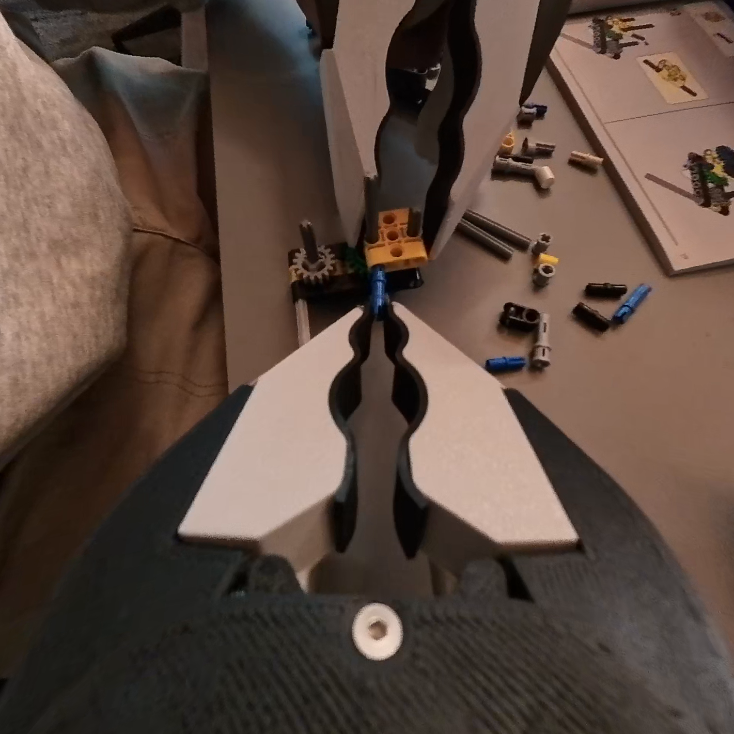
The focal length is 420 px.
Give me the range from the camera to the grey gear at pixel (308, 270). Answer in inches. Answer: 6.7 in.
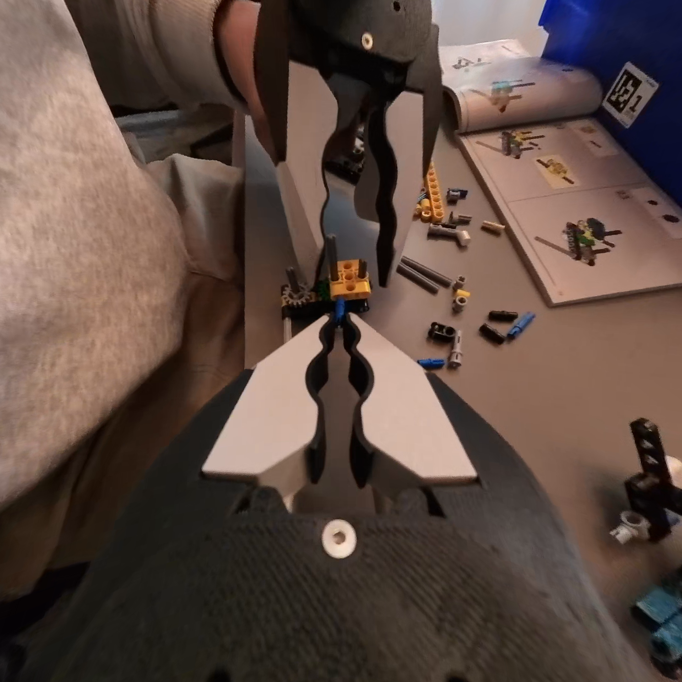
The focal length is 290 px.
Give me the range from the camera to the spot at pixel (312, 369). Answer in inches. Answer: 3.8 in.
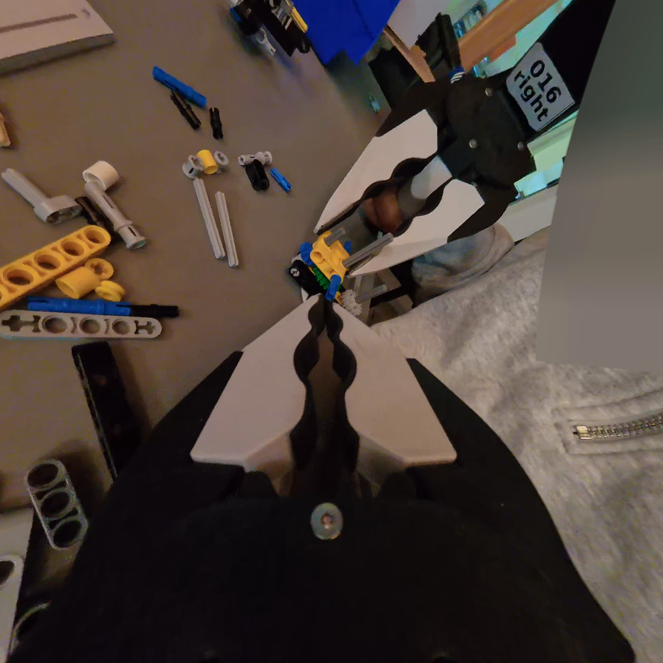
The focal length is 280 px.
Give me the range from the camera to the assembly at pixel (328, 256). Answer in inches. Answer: 5.9 in.
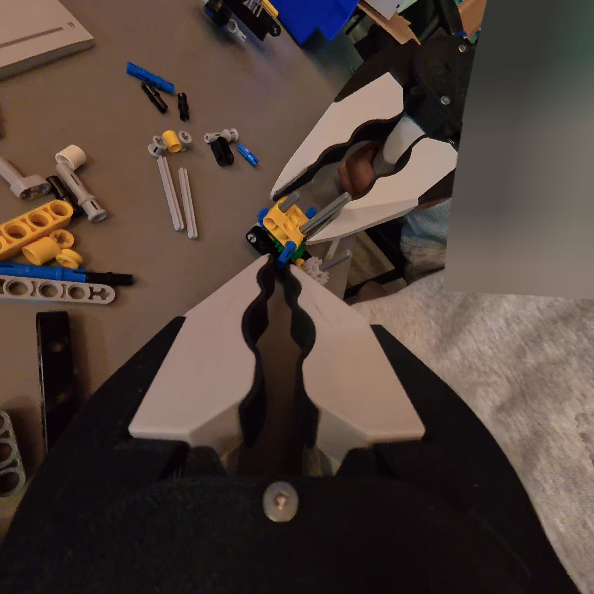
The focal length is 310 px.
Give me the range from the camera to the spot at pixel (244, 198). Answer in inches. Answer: 7.4 in.
